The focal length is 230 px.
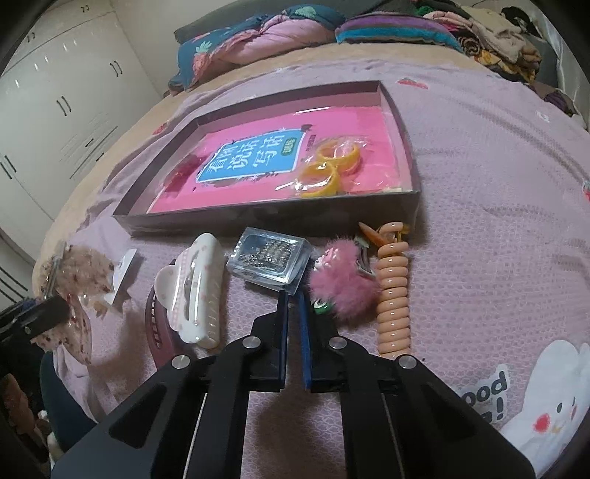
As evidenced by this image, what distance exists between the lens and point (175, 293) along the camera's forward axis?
132 millimetres

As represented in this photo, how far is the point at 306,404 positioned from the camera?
0.314 ft

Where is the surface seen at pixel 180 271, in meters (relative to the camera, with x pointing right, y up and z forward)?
(-0.078, -0.020, 0.142)

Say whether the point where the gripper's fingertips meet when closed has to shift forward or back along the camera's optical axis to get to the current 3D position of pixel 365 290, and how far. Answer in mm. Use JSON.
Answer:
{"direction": "back", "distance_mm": 27}

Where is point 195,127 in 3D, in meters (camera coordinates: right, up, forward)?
(-0.168, 0.197, 0.327)

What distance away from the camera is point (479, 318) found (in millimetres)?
89

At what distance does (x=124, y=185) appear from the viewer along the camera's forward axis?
341 mm

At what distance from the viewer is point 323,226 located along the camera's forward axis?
0.468ft

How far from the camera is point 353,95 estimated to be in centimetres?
25.1

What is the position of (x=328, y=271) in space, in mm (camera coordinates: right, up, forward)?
(17, -14, 108)

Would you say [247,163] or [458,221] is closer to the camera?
[458,221]

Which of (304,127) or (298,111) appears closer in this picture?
(304,127)

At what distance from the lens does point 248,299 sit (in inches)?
5.57

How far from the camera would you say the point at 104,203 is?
340mm

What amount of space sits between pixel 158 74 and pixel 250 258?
303.6cm

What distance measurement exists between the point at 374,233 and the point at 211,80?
4.351ft

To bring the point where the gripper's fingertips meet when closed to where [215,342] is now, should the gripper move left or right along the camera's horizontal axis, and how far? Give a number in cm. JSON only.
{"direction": "left", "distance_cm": 4.8}

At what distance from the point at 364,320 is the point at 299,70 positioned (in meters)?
0.568

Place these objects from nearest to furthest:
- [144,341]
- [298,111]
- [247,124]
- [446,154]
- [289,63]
[144,341], [446,154], [298,111], [247,124], [289,63]

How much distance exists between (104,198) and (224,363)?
0.476 metres

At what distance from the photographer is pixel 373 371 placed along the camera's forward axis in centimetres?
6.3

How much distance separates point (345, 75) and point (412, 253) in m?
0.410

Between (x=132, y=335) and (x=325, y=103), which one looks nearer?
(x=132, y=335)

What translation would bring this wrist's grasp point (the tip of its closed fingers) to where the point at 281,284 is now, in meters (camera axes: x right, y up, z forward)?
(-0.007, 0.014, -0.011)

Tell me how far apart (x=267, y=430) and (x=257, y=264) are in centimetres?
9.7

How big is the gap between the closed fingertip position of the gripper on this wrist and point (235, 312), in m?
0.041

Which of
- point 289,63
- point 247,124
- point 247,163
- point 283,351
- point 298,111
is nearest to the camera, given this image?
point 283,351
